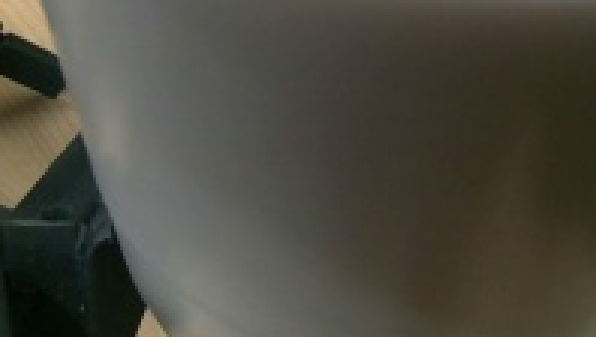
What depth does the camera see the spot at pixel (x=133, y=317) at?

~0.085 metres

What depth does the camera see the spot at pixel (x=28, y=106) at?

~0.351 metres

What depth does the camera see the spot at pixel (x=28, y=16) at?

~0.394 metres

